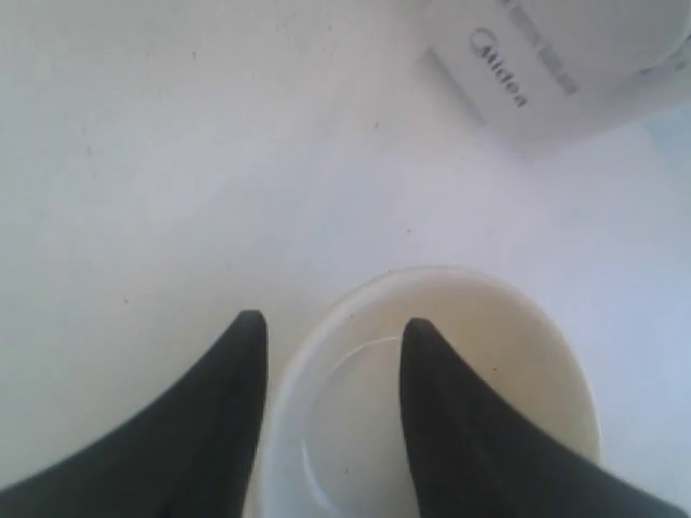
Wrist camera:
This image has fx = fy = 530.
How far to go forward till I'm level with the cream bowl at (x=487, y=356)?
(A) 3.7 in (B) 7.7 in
A
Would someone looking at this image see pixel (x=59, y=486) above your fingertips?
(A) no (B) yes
A
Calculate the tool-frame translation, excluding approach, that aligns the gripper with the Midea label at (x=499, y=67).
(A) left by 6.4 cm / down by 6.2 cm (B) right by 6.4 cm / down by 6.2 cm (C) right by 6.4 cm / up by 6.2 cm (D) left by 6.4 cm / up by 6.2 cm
C
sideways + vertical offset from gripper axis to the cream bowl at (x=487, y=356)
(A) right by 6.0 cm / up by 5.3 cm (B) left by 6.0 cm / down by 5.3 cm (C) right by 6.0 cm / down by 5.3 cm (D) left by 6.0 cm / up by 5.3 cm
C
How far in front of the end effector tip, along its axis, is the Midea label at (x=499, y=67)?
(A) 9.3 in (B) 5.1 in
B
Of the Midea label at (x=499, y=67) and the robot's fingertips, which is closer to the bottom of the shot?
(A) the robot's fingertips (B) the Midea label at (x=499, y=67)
A
